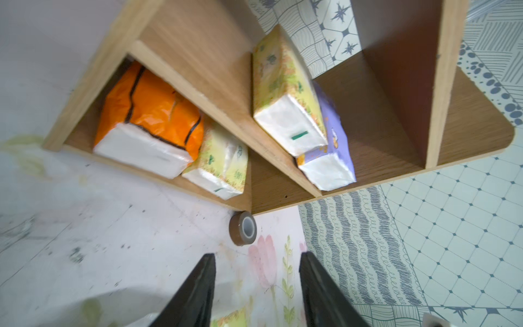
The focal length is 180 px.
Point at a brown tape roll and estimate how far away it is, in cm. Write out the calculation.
Position in the image: (242, 227)
Endpoints: (229, 231), (256, 225)
Apparent span = sqrt((256 - 229)**2 + (231 - 225)**2) = 28 px
Actual span ~ 5.7 cm
Distance = focal length * actual span / apparent span = 180 * 5.7 / 28 = 36.6 cm
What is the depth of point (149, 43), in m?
0.110
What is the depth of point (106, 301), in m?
0.184
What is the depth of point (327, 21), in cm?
51.5
